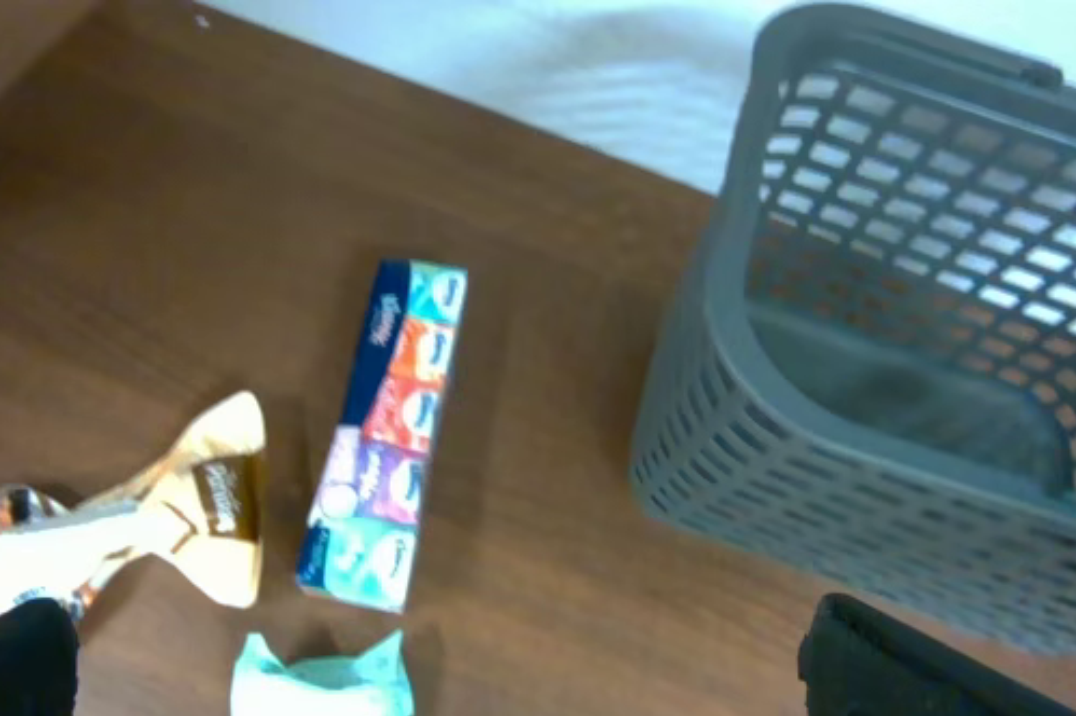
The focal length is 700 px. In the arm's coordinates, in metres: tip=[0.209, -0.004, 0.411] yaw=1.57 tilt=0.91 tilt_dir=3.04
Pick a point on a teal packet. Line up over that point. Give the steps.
Teal packet: at (346, 697)
Where the gripper would land: (390, 706)
Offset right in the picture ≈ -0.028 m
Offset up in the picture ≈ 0.005 m
Picture right, in the arm's axes = (cos(yaw), sin(yaw)) = (cos(1.57), sin(1.57)) = (0.001, 1.000)
Picture up, in the arm's axes = (-sin(yaw), cos(yaw)) = (-1.000, 0.001)
Move = offset right · picture right + offset up · picture up = -0.028 · (0.001, 1.000) + 0.005 · (-1.000, 0.001) = (-0.005, -0.028) m
New position = tip + move = (0.209, -0.004) + (-0.005, -0.028) = (0.204, -0.032) m
Length of the move = √((-0.005)² + (-0.028)²) = 0.028 m
Lined up before the move (within 0.02 m)? 0.028 ≥ 0.02, so no
